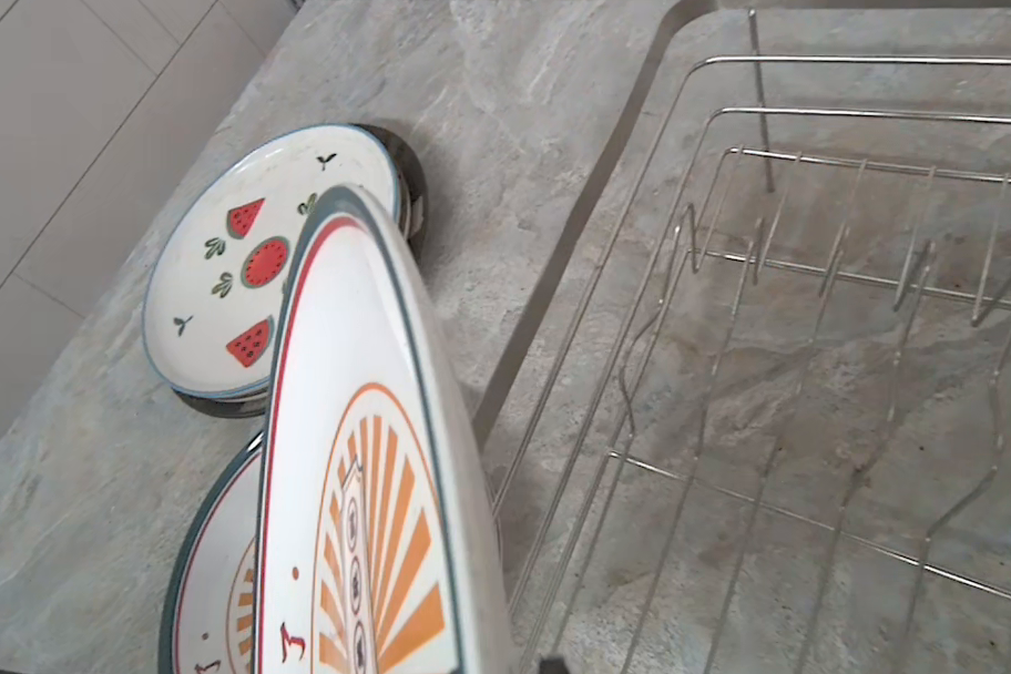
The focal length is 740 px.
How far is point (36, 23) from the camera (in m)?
0.624
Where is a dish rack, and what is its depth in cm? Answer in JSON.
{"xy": [894, 155], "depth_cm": 39.1}
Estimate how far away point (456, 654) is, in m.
0.072
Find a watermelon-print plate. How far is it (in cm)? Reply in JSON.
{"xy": [213, 298], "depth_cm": 52.4}
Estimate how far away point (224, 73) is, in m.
0.761
